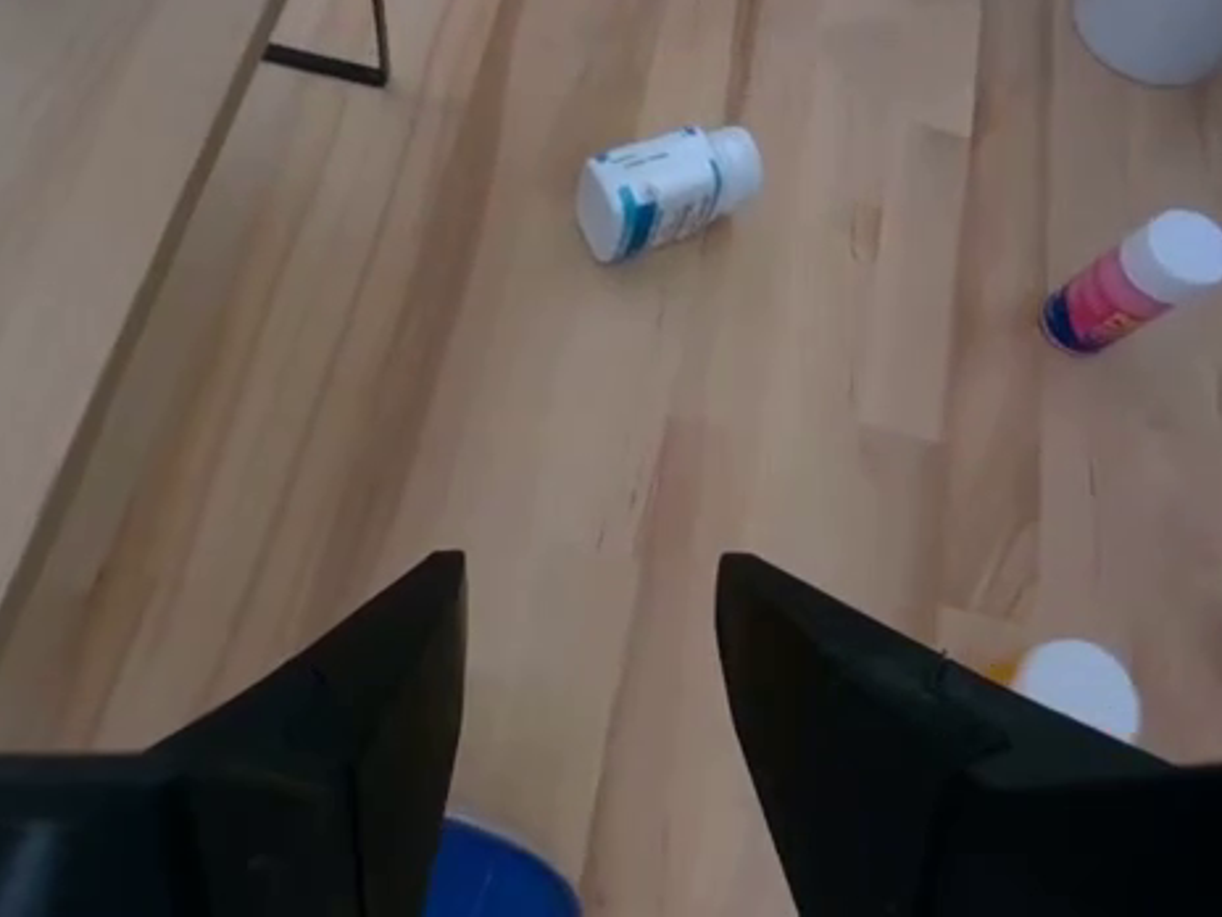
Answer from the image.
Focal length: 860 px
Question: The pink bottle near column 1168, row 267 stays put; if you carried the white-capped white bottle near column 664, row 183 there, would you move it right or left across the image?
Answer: right

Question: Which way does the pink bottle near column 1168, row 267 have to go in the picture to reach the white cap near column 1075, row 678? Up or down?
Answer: down

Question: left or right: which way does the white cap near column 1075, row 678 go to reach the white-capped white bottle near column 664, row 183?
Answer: left

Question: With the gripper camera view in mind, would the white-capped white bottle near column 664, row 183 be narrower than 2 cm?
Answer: no

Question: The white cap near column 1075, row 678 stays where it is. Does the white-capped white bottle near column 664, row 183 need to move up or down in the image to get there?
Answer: down

